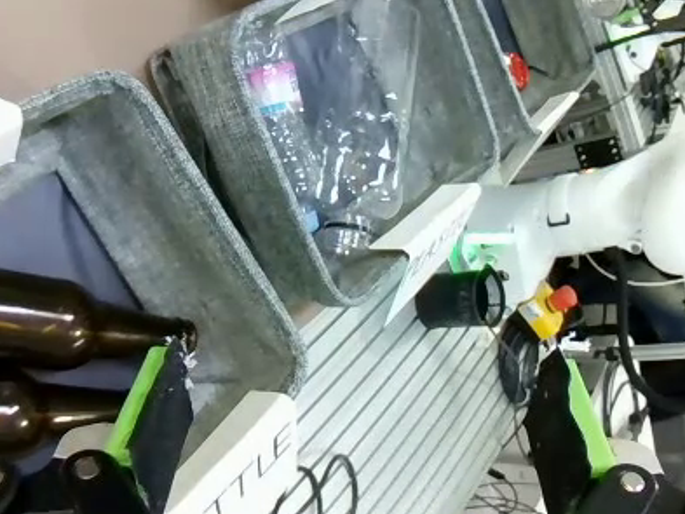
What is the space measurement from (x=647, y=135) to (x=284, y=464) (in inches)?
78.00

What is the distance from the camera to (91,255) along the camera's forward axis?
15.59 inches

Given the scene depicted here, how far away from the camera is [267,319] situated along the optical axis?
15.02 inches

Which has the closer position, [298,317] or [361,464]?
[298,317]

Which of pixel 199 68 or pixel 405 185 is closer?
pixel 199 68

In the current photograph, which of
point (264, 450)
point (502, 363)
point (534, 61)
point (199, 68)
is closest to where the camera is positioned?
point (264, 450)

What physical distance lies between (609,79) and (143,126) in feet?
5.723

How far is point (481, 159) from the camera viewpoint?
2.009 feet

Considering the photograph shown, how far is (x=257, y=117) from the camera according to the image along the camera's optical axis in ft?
1.277

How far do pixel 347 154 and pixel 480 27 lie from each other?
0.210 m

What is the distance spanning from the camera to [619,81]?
174.5 centimetres

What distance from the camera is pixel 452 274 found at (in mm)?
881

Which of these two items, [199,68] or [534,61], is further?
[534,61]

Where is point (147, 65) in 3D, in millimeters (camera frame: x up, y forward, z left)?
(142, 439, 145)

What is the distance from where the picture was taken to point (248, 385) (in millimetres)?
405

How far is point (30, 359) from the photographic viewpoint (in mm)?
335

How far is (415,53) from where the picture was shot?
605mm

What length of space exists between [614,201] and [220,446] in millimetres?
669

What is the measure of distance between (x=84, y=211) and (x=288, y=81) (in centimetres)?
18.0

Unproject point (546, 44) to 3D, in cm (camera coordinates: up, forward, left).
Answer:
(30.5, 85.2, -30.0)

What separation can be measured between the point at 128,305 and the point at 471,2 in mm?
455

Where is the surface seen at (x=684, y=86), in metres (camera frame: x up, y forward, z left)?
(0.685, 2.300, -1.430)

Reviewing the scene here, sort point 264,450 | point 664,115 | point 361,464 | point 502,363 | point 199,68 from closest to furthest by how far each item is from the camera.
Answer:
1. point 264,450
2. point 199,68
3. point 361,464
4. point 502,363
5. point 664,115
